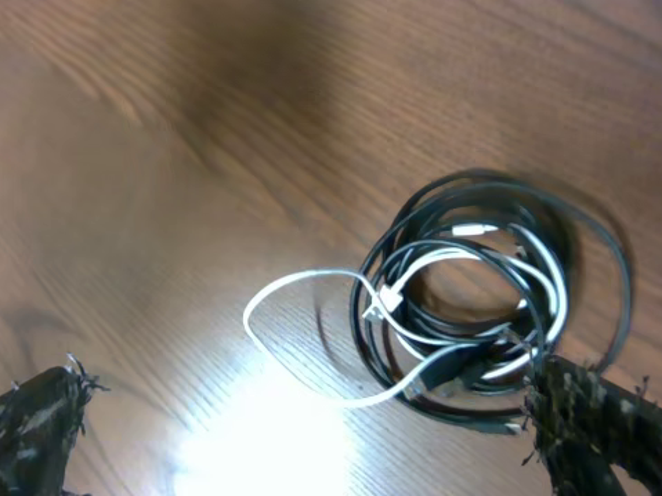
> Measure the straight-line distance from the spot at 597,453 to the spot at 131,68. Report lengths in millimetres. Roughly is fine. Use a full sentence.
The vector from the spot at 597,453 to the spot at 131,68 has a length of 436 millimeters.
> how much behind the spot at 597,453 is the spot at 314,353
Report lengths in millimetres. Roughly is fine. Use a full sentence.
Along the viewing axis, the spot at 314,353 lies beyond the spot at 597,453 by 243 millimeters.
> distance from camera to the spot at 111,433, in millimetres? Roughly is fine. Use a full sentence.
From the lens, the spot at 111,433 is about 358 millimeters away.
